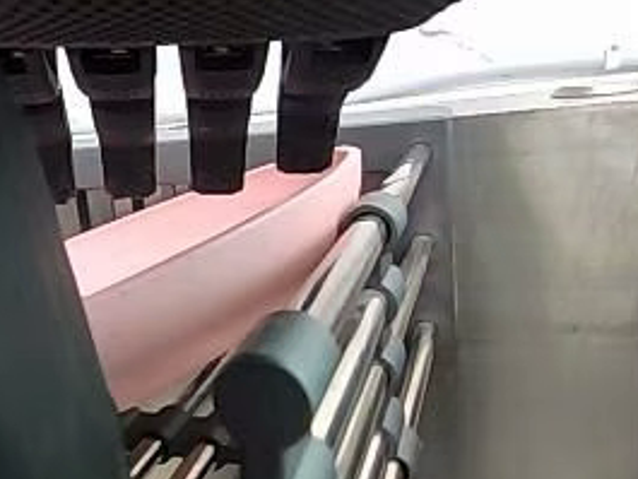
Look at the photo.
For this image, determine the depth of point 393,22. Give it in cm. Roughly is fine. 8cm
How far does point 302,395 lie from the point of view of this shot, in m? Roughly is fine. 0.10m
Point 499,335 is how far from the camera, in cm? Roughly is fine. 28cm
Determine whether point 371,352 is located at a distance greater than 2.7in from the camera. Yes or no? yes
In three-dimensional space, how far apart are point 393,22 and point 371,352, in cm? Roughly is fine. 9cm
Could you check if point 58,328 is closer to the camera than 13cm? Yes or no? yes
